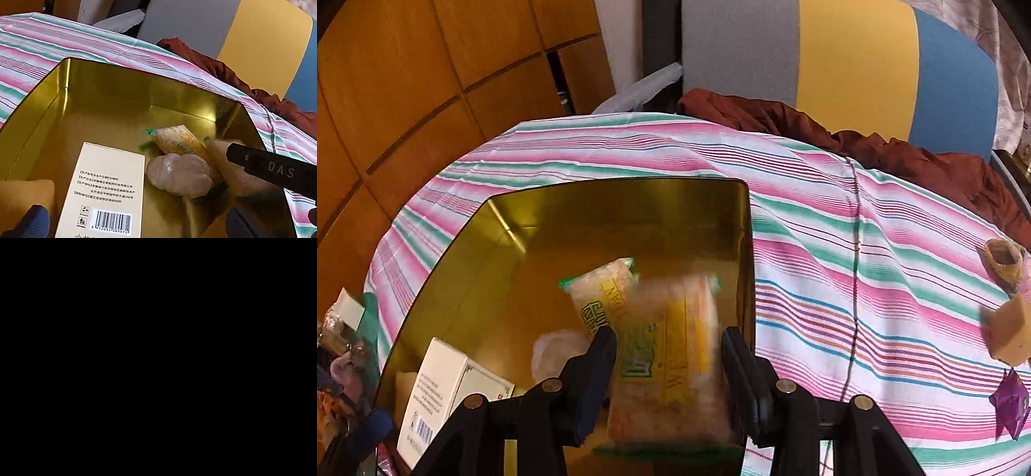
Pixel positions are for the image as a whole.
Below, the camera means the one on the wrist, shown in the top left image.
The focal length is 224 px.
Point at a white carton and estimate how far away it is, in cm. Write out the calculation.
Pixel: (102, 208)
Edges: (62, 209), (142, 216)
Size in pixels = sqrt((142 - 62)^2 + (216 - 209)^2) = 80 px
True size ≈ 5.0 cm
Depth = focal length * true size / size in pixels = 224 * 5.0 / 80 = 14.0 cm
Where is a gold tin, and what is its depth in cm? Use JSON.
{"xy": [124, 77], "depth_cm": 30.9}
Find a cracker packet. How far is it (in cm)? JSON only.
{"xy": [178, 140], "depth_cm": 25.1}
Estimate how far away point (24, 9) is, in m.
0.776
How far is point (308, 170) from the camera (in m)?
0.100
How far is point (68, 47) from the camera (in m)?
0.425
